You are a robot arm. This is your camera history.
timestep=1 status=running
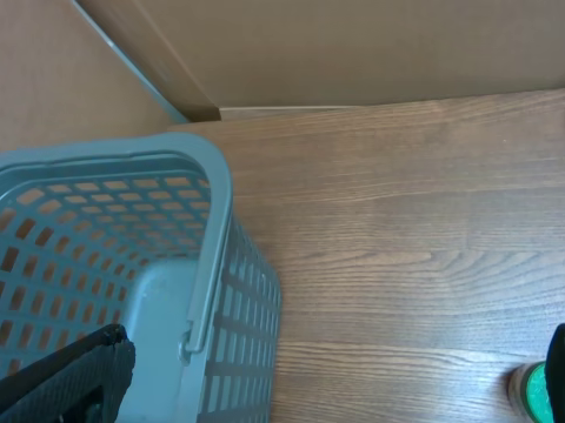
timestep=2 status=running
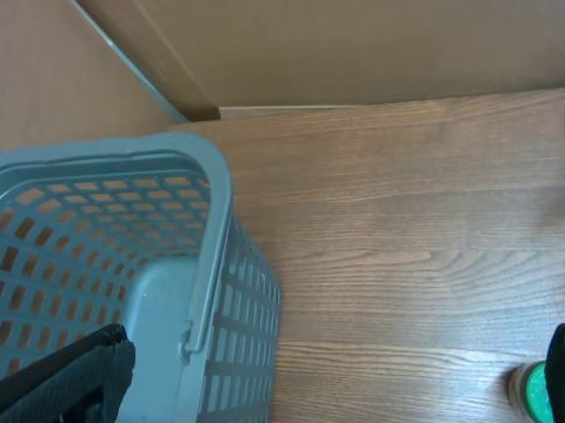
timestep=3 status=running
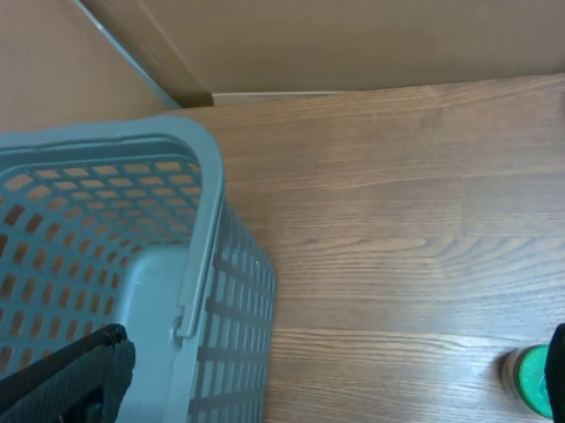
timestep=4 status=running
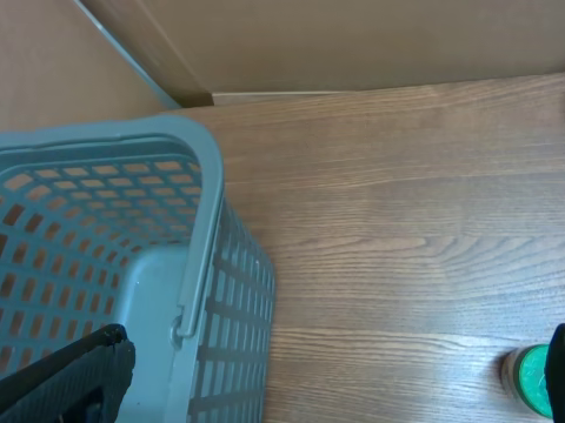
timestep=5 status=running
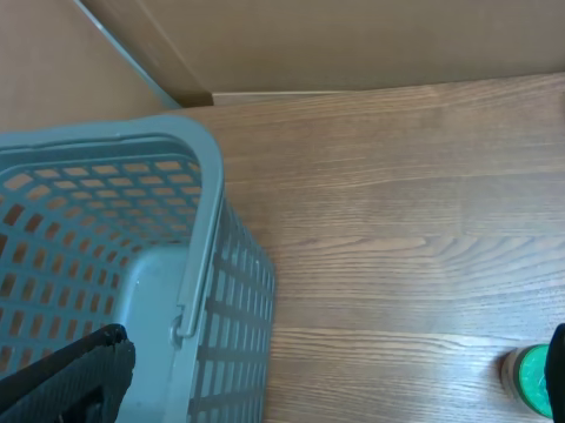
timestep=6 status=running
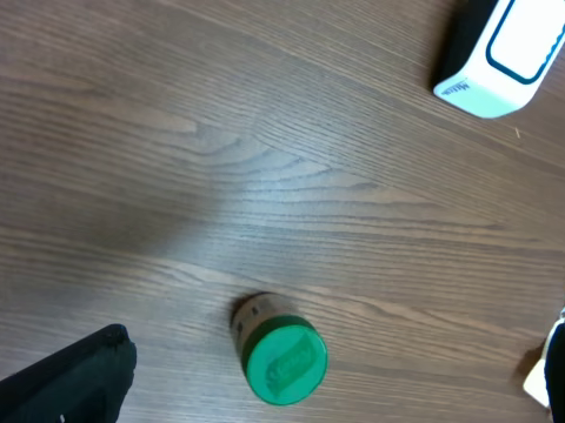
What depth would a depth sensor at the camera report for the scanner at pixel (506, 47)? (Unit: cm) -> Close to 33.5 cm.
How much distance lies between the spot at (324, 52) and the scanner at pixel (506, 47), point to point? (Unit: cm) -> Looks like 17.1 cm.
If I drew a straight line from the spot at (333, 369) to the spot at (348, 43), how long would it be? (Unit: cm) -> 33.5 cm
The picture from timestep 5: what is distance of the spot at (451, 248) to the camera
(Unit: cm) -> Roughly 47.9 cm from the viewpoint.
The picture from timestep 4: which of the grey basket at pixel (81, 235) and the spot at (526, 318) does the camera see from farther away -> It's the grey basket at pixel (81, 235).
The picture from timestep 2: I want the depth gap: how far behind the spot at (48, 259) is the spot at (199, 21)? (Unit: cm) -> Just about 13.5 cm.
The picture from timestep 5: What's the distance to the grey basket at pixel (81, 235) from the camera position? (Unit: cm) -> 49.5 cm or so.
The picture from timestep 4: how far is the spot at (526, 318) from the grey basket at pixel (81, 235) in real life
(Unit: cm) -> approx 54.7 cm
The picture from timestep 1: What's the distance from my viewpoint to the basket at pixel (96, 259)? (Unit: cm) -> Maybe 51.4 cm.
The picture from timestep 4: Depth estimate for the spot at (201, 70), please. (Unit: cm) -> It's 69.5 cm away.
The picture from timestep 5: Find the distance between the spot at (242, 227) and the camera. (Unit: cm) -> I'd estimate 38.3 cm.
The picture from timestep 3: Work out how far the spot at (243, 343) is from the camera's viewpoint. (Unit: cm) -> Looks like 38.7 cm.
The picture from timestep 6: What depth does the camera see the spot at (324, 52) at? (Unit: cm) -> 36.5 cm from the camera.
